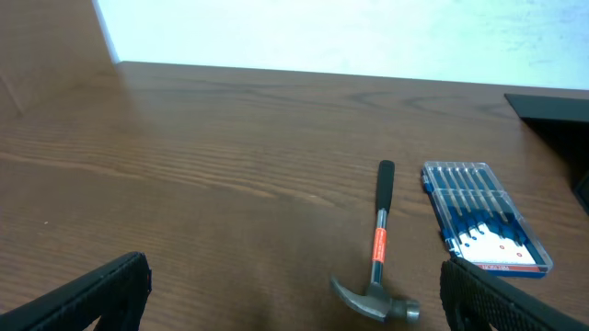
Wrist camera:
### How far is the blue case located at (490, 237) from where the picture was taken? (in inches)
10.4 inches

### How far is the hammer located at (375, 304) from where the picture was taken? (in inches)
8.3 inches

